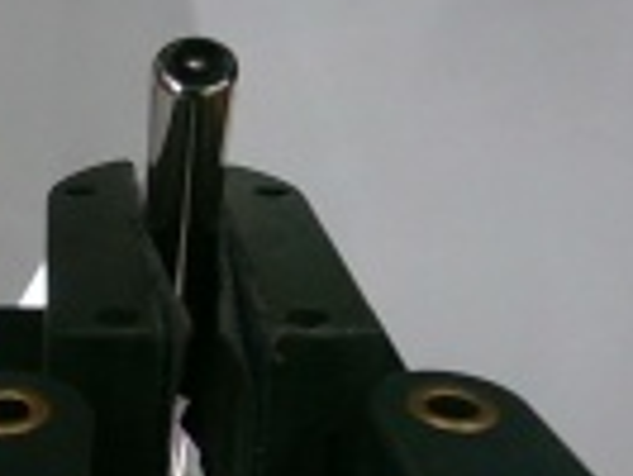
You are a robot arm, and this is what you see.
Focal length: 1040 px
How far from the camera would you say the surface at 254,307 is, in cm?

Depth: 8.7 cm.

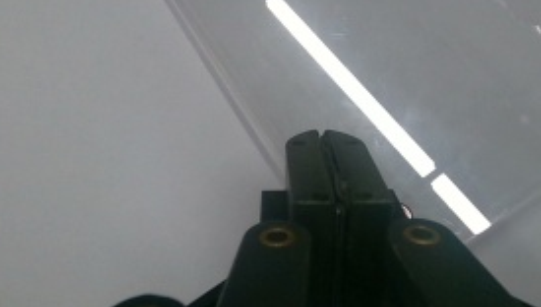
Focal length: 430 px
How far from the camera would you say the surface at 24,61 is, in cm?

Depth: 14.8 cm.

